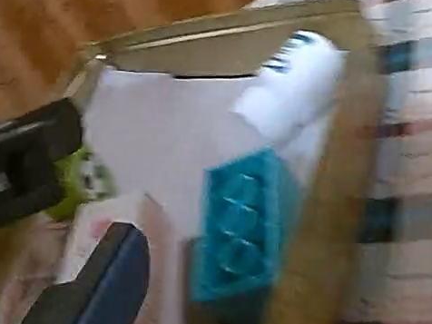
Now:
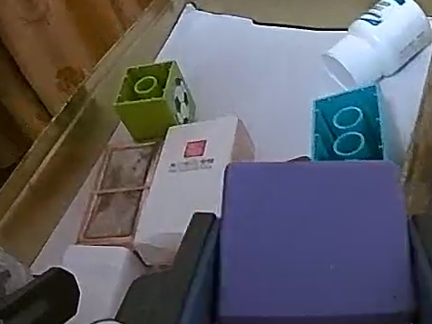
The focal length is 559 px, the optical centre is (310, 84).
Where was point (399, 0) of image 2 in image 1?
[306, 39]
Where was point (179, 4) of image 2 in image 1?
[95, 67]
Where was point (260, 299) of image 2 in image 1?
moved
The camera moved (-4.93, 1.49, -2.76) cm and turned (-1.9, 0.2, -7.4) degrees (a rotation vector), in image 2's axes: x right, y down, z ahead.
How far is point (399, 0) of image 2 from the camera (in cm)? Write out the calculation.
In image 1: (306, 39)
Lens distortion: small
With the camera's turn undone = (306, 39) rotated by (1.9, -0.2, 7.4) degrees = (311, 20)
Disparity in x = 311 - 399 = -88 px
Pixels from centre = 311 - 310 = 1 px
Depth = (focal length * move right - pixels from centre * move ahead) / disparity = (559 * (-4.93) - 1 * (-2.76)) / (-88) = (-2755.87 - (-2.76)) / (-88) = -2753.11 / (-88) = 31.3 cm
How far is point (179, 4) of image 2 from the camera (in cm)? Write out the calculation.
In image 1: (95, 67)
Lens distortion: too large to triangulate
Depth by eye: about 38.4 cm
